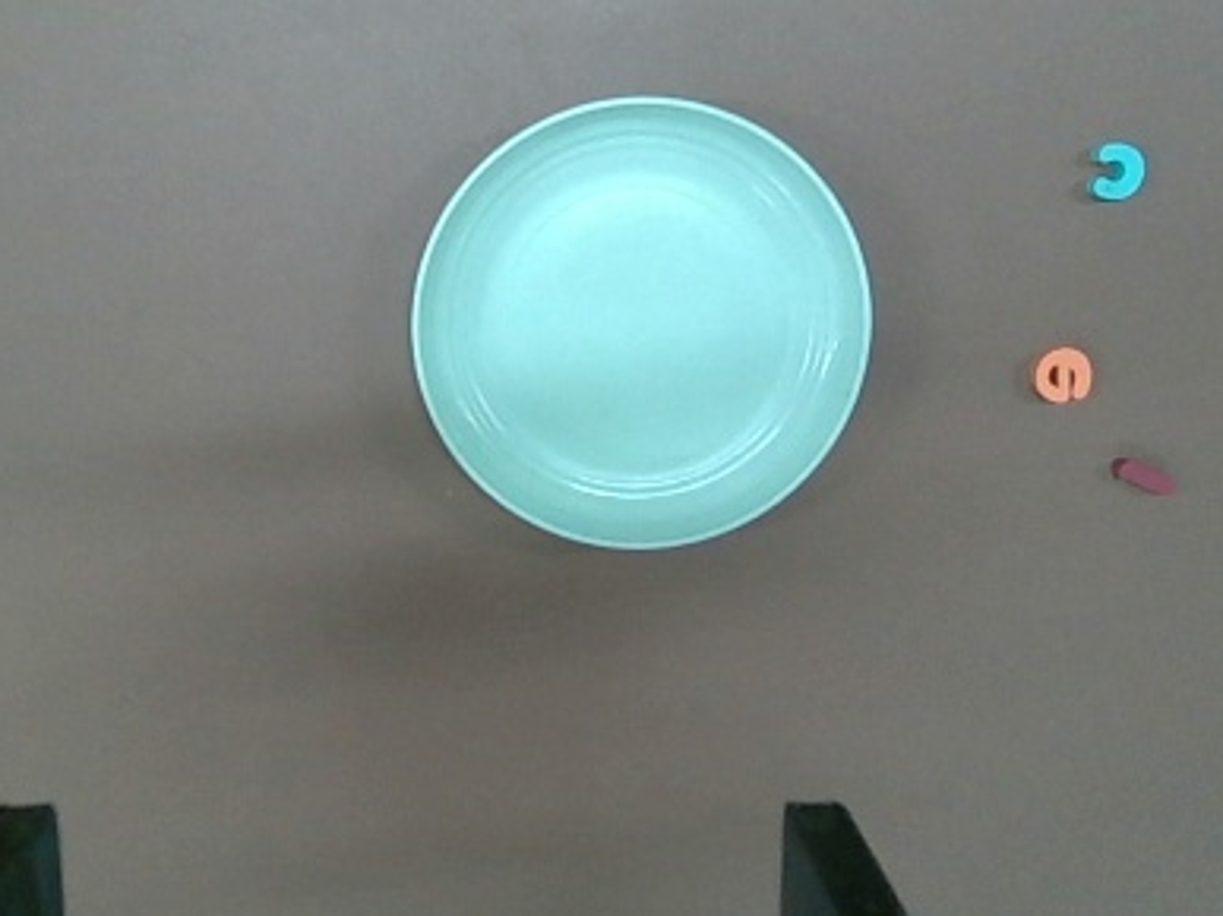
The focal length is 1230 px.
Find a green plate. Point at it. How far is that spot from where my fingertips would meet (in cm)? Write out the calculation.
Where the fingertips would meet: at (425, 830), depth ≈ 16.4 cm
Green plate: at (643, 298), depth ≈ 54.6 cm
Ahead = object depth − fingertip depth = 54.6 − 16.4 = 38.2 cm
Right of the fingertips ≈ 7.3 cm
Down from the fingertips ≈ -9.3 cm
Distance = √(ahead² + right² + down²) = √(38.2² + 7.3² + (-9.3)²) = 40.0 cm
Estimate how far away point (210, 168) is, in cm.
54.0
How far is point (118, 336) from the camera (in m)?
0.553
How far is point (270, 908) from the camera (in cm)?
60.2
